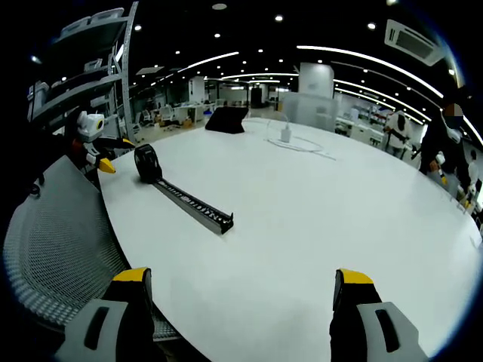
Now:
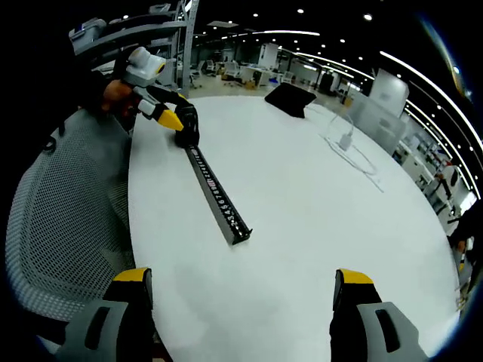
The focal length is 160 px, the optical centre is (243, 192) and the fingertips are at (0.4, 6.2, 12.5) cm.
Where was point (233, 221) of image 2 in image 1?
[214, 216]
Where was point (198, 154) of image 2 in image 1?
[165, 183]
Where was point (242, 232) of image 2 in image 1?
[225, 221]
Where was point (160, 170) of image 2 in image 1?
[135, 203]
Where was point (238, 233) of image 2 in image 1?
[222, 223]
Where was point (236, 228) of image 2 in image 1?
[219, 219]
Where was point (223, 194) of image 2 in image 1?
[199, 201]
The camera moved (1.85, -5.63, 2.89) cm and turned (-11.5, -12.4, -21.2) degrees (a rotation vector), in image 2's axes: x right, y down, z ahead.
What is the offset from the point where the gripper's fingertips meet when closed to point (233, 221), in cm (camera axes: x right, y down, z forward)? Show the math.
Match in image 1: (214, 216)
Lens distortion: small
Without the rotation = (214, 216) rotated by (11.5, 12.4, 21.2) degrees = (248, 179)
Parallax in y = 179 - 221 = -42 px
Pixels from centre = 179 - 192 = -13 px
Depth = (focal length * move down - pixels from centre * move ahead) / parallax = (160 * (-5.63) - (-13) * 2.89) / (-42) = (-900.8 - (-37.57)) / (-42) = -863.23 / (-42) = 20.6 cm
Right of the camera = (x - centre x) * depth / focal length = (233 - 243) * 20.6 / 160 = -1.3 cm
Down from the camera = (y - centre y) * depth / focal length = (221 - 192) * 20.6 / 160 = 3.7 cm
Offset = (right, down, depth) - fingertips = (-1.3, 3.7, 20.6) - (0.4, 6.2, 12.5) = (-1.7, -2.5, 8.1) cm
Between the fingers? no
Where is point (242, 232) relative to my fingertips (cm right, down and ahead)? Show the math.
Match in image 1: (225, 221)
Lens distortion: small
Without the rotation = (225, 221) rotated by (11.5, 12.4, 21.2) degrees = (256, 187)
Parallax in y = 187 - 232 = -45 px
Pixels from centre = 187 - 192 = -5 px
Depth = (focal length * move down - pixels from centre * move ahead) / parallax = (160 * (-5.63) - (-5) * 2.89) / (-45) = (-900.8 - (-14.45)) / (-45) = -886.35 / (-45) = 19.7 cm
Right of the camera ~ -0.2 cm
Down from the camera ~ 5.1 cm
Offset = (right, down, depth) - fingertips = (-0.2, 5.1, 19.7) - (0.4, 6.2, 12.5) = (-0.6, -1.1, 7.2) cm
Between the fingers? no
